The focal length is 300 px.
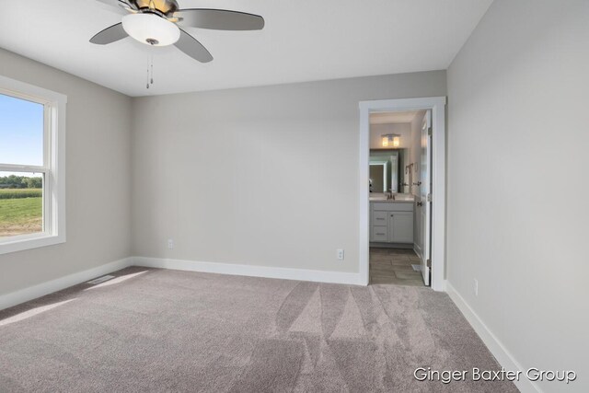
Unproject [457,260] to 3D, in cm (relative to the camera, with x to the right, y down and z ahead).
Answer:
(155, 60, 282)

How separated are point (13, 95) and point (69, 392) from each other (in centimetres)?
279

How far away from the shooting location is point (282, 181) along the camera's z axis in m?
3.64

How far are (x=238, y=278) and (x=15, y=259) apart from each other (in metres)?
2.17

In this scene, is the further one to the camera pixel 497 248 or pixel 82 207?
pixel 82 207

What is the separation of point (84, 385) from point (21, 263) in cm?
193

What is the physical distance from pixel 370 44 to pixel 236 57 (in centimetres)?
126

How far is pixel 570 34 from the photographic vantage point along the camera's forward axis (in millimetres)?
1266

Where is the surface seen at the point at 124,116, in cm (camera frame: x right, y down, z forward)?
(-233, -110, 407)

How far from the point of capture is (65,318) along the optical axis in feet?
8.24

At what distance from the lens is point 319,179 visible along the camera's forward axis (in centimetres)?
353

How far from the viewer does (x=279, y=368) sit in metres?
1.84

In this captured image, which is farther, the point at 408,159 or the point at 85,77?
the point at 408,159

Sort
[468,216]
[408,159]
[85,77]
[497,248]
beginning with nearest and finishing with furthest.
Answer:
[497,248] < [468,216] < [85,77] < [408,159]

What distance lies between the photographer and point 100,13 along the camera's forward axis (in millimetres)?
2125

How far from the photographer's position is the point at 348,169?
3.44 meters

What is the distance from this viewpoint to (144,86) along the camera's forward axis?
371 cm

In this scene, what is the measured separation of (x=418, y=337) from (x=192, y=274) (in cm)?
271

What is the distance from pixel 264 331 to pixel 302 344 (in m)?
0.34

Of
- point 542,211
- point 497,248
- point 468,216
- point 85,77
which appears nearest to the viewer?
point 542,211

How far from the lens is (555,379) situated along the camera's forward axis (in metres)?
1.36

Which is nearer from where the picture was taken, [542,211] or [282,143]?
[542,211]

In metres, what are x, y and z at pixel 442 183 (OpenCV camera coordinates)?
(1.57, -0.14, 3.15)
